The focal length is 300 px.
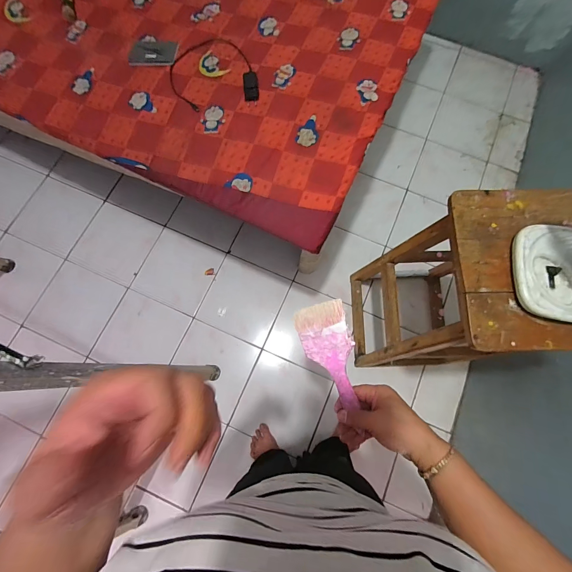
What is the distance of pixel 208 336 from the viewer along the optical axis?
114.3cm

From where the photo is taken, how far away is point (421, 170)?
1.31 m

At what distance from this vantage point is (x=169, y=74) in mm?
752

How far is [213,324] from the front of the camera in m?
1.16

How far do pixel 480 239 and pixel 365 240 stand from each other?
67.6 centimetres

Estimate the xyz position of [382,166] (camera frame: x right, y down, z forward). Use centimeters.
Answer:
(41.6, -51.4, 131.3)

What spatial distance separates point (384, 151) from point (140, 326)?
4.038 ft

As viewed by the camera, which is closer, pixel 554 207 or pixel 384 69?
pixel 554 207

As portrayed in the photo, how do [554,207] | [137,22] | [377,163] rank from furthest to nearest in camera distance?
[377,163] → [137,22] → [554,207]

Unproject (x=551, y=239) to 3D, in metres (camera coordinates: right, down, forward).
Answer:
(0.434, -0.076, 0.497)

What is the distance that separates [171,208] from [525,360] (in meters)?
1.37

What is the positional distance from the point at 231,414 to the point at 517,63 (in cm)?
197.7

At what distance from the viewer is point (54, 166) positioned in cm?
127.2

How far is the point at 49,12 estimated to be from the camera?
0.81 m

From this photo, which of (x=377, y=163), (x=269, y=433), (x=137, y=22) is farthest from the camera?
(x=377, y=163)

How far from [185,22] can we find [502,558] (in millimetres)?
1160

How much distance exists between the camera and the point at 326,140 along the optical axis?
69.4 centimetres

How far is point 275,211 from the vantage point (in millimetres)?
696

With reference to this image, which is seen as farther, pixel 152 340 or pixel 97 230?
pixel 97 230

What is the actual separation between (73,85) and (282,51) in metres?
0.53

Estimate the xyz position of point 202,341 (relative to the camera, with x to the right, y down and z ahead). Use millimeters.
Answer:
(-314, 208, 1137)

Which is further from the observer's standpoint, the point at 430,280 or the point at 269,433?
the point at 430,280

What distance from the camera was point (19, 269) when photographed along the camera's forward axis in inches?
45.68
